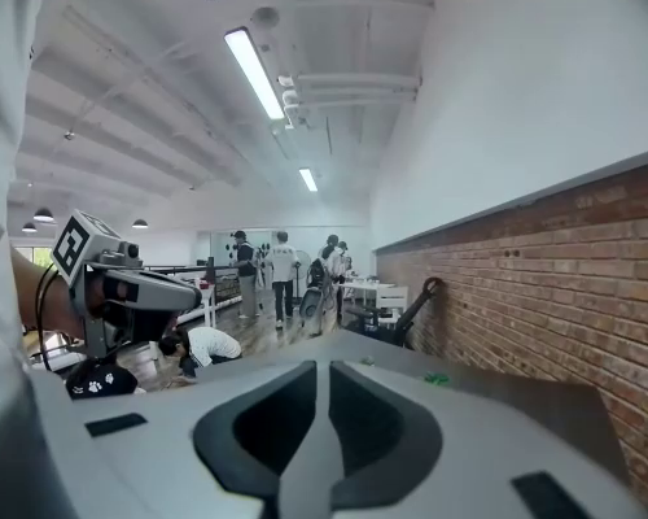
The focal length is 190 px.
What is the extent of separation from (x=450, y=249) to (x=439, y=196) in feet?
1.473

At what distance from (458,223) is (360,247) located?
13.055ft

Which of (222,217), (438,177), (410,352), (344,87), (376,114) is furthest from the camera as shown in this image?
(222,217)

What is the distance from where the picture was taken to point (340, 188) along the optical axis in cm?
521.8

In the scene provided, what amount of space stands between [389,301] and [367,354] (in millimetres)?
1554

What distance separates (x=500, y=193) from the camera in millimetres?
710

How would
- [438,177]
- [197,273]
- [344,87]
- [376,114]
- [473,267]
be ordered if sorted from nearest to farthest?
1. [473,267]
2. [438,177]
3. [344,87]
4. [376,114]
5. [197,273]

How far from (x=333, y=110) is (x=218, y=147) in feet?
8.414

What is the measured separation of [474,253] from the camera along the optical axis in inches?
44.31

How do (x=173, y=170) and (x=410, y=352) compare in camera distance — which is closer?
(x=410, y=352)

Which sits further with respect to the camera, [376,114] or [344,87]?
[376,114]

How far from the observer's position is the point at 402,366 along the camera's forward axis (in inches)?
26.35

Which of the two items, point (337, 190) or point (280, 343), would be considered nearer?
point (280, 343)

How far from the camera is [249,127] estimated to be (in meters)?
2.945

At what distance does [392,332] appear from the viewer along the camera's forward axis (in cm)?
168.6

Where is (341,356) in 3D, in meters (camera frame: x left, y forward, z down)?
(-0.076, 0.785, 0.418)

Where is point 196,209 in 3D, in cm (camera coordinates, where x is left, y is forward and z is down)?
(357.3, 483.6, -142.1)

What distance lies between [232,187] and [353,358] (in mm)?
5631

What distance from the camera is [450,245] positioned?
146.7cm

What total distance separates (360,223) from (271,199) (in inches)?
100.56

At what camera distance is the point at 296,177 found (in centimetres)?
515.4

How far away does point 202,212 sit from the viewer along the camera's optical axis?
4.872 meters

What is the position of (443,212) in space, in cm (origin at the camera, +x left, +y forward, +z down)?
(-90.0, 131.8, -36.1)
